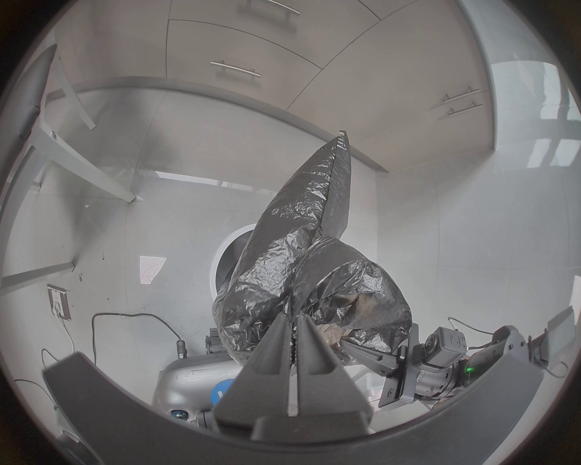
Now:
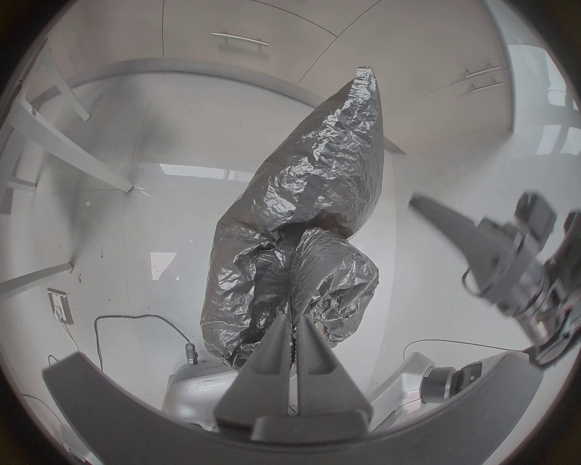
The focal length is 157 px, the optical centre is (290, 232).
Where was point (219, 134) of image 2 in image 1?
[214, 154]
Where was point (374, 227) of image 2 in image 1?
[355, 240]
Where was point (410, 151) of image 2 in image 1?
[393, 169]
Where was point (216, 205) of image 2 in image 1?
[209, 218]
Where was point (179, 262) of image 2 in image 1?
[174, 267]
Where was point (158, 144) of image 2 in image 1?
[159, 161]
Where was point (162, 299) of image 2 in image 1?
[157, 300]
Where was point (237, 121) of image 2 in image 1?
[231, 142]
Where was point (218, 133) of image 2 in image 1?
[214, 153]
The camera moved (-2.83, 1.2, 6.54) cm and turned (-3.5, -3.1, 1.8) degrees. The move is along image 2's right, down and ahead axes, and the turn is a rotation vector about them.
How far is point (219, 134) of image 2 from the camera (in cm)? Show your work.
Same point in image 1: (214, 154)
Lens distortion: too large to triangulate
Depth by eye: about 42.1 cm
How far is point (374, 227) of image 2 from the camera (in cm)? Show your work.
Same point in image 1: (355, 240)
Lens distortion: too large to triangulate
Depth by eye: about 76.8 cm
